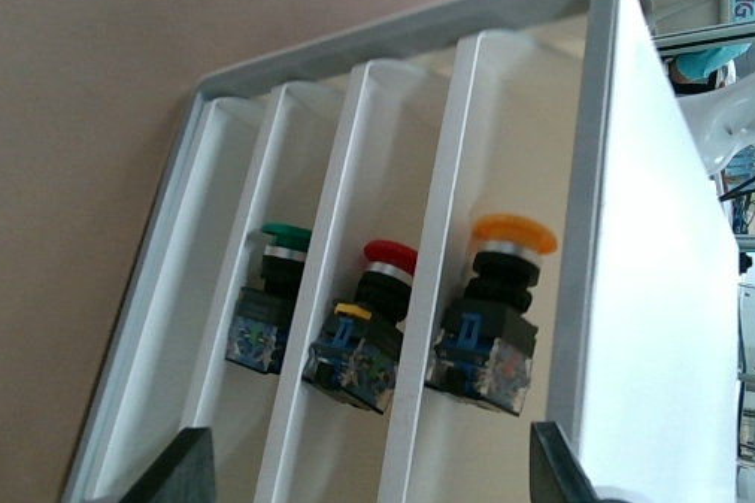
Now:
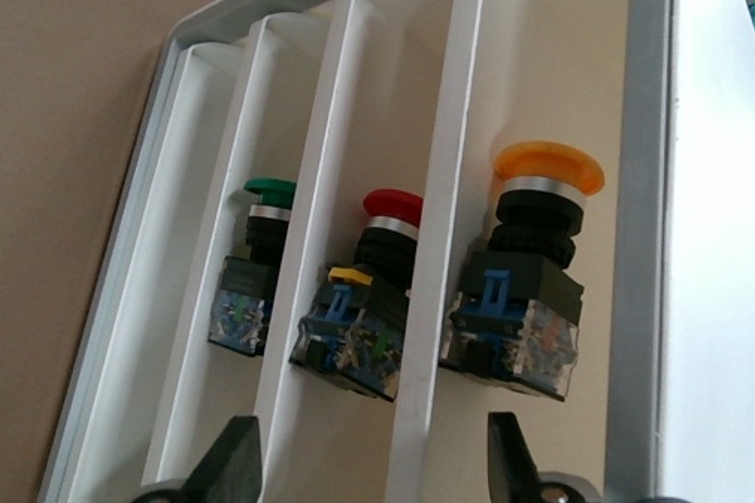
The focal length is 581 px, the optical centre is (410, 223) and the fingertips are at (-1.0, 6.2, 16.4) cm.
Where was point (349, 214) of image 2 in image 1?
[352, 258]
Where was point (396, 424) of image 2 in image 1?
[390, 431]
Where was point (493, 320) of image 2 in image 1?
[467, 352]
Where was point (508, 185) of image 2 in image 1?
[482, 246]
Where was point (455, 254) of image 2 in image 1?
[440, 299]
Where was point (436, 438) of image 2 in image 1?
[420, 443]
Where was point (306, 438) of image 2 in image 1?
[312, 442]
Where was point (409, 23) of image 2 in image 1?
[408, 100]
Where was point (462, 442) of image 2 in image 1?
[440, 448]
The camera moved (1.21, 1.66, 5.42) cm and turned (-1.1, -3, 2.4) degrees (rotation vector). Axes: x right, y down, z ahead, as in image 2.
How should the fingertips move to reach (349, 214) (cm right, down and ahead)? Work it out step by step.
Match in image 1: (352, 258)
Lens distortion: small
With the camera's turn undone = (352, 258) rotated by (1.1, 3, -2.4) degrees = (384, 248)
Shift in x = 384 - 349 = 35 px
Pixels from centre = 384 - 410 = -26 px
Depth = (focal length * move right - pixels from centre * move ahead) / shift = (581 * 1.21 - (-26) * 5.42) / 35 = (703.01 - (-140.92)) / 35 = 843.93 / 35 = 24.1 cm
Right of the camera = (x - centre x) * depth / focal length = (349 - 410) * 24.1 / 581 = -2.5 cm
Down from the camera = (y - centre y) * depth / focal length = (214 - 223) * 24.1 / 581 = -0.4 cm
Offset = (right, down, depth) - fingertips = (-2.5, -0.4, 24.1) - (-1.0, 6.2, 16.4) = (-1.5, -6.6, 7.7) cm
Between the fingers? no
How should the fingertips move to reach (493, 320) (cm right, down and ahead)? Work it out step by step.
Match in image 1: (467, 352)
Lens distortion: small, but there's too little parallax to triangulate reliably
Estimated depth ≈ 17.3 cm
Right of the camera = (x - centre x) * depth / focal length = (493 - 410) * 17.3 / 581 = 2.5 cm
Down from the camera = (y - centre y) * depth / focal length = (320 - 223) * 17.3 / 581 = 2.9 cm
Offset = (right, down, depth) - fingertips = (2.5, 2.9, 17.3) - (-1.0, 6.2, 16.4) = (3.5, -3.3, 0.9) cm
Between the fingers? no
